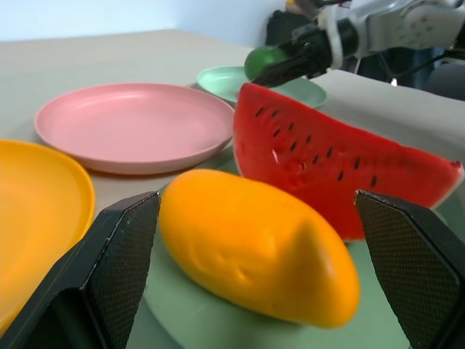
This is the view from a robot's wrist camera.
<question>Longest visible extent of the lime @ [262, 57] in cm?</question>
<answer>I'd say 5.0 cm.</answer>
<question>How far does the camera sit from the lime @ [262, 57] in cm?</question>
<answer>The depth is 33.9 cm.</answer>
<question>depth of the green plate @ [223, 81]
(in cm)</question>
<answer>About 46.8 cm.</answer>
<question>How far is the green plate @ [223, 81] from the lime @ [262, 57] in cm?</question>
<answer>13.9 cm</answer>
